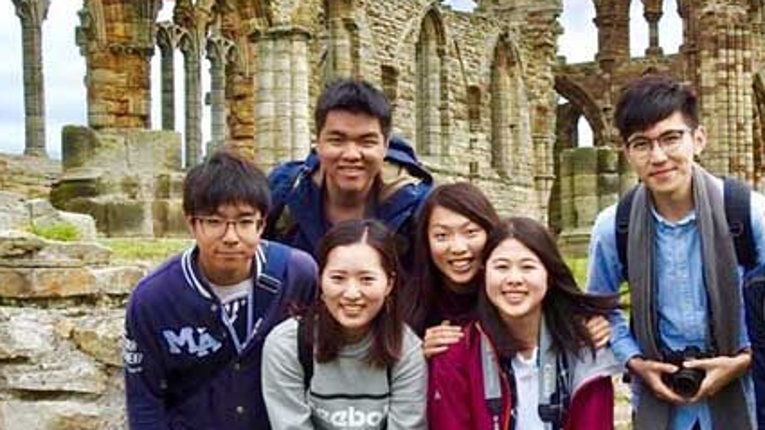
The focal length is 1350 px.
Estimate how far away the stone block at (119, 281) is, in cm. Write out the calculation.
Endpoints: (91, 271), (148, 269)
Physical size ≈ 25.1 cm
Apparent size = √((148 − 91)² + (271 − 269)²) = 57 px
Depth = focal length × physical size / apparent size = 1350 × 25.1 / 57 = 594.5 cm
